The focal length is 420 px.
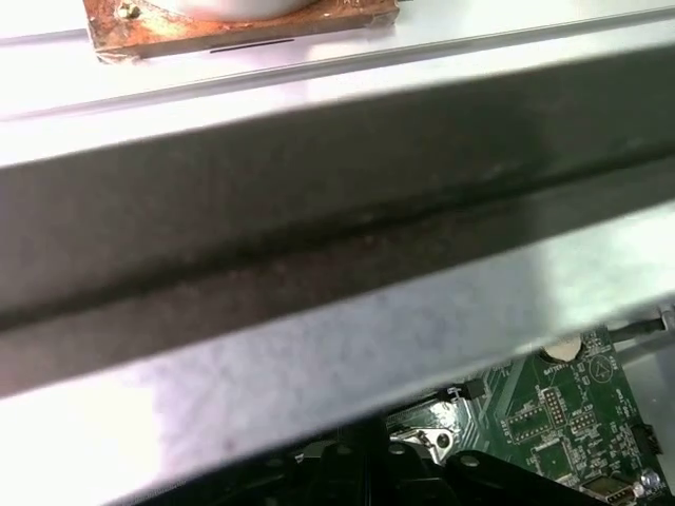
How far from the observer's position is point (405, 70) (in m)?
0.230

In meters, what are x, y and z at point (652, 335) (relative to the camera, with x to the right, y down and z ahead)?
(0.167, 0.041, 0.218)

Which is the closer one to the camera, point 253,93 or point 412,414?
point 412,414

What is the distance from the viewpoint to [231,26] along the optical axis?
207mm

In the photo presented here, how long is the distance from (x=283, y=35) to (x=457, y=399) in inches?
7.74

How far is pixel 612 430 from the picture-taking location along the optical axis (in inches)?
7.37

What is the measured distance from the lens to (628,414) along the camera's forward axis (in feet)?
0.624

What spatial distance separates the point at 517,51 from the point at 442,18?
0.049 m

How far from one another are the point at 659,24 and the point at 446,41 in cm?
15.3

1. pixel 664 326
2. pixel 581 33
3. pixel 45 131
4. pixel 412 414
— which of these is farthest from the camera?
pixel 581 33

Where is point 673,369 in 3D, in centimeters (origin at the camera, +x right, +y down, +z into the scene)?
(17.5, 5.8, 21.5)

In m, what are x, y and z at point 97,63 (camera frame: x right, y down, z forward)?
(-0.114, -0.093, 0.199)

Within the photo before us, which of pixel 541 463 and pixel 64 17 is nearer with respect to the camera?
pixel 541 463

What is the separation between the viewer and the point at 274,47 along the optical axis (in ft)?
0.714

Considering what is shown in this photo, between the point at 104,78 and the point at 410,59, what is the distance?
158 millimetres

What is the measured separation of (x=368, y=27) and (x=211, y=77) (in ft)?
0.299

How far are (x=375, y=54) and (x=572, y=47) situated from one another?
0.416ft

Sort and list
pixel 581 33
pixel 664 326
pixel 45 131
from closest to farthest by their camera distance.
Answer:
pixel 45 131, pixel 664 326, pixel 581 33

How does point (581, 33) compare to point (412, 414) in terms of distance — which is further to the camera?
point (581, 33)

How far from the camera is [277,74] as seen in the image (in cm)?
21.6

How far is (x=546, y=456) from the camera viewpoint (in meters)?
0.179

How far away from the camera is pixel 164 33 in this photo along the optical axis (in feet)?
0.656

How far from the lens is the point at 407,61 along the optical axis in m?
0.231
